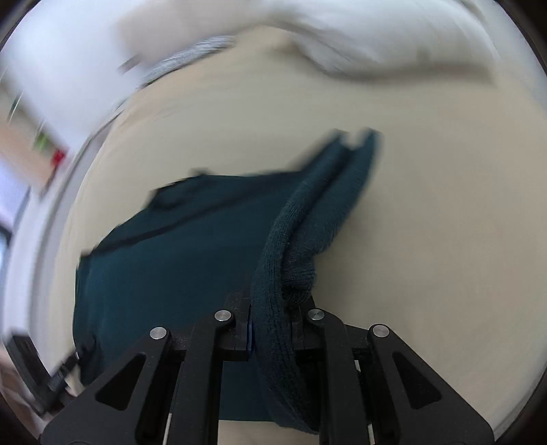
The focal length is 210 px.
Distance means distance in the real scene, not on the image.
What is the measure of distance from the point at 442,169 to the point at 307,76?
25.9cm

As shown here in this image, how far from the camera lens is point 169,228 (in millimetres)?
202

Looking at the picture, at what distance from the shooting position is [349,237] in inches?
5.82

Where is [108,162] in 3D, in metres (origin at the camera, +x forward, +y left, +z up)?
(0.375, 0.376, 0.138)

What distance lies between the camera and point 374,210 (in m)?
0.151

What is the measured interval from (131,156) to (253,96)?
253 millimetres

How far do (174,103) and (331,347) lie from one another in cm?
52.9

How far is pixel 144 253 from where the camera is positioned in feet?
0.632

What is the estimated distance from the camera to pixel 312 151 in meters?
0.195

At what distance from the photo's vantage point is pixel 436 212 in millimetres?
131

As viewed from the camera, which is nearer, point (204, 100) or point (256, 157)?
point (256, 157)

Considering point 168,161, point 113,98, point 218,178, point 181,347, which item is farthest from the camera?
point 113,98

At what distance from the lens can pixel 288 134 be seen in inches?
8.65

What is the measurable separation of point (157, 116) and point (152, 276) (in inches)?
15.86

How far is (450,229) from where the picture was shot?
4.78 inches

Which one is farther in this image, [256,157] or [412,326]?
[256,157]

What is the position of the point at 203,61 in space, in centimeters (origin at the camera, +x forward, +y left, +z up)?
(59.9, 24.8, 60.1)

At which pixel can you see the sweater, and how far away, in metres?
[171,240], 0.192 metres
